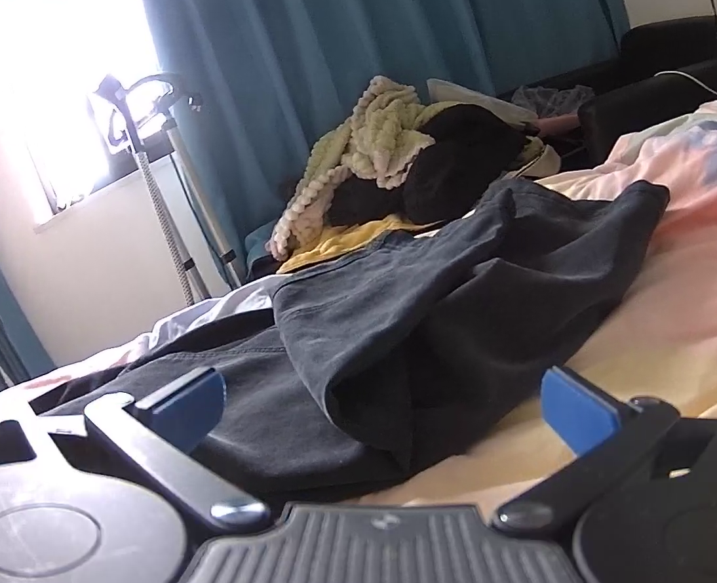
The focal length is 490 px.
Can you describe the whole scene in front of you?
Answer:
I'm looking across a bed with rumpled dark clothing spread over pastel bedding. Behind it is a pile of fabrics, including a fluffy pale green and white one and something yellow. Teal curtains hang at the back, and bright light comes through a window on the left.
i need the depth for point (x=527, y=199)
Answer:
Point (x=527, y=199) sits 42.9cm from the camera.
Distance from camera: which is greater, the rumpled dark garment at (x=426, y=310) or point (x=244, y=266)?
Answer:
Looking at the rumpled dark garment at (x=426, y=310) and point (x=244, y=266), the one further back is point (x=244, y=266).
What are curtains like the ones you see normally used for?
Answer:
They are used to cover a window, blocking light and giving privacy.
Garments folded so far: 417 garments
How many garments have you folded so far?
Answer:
417 garments
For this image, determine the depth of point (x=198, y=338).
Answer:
The camera sees point (x=198, y=338) at a depth of 48.3cm.
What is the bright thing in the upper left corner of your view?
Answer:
A window.
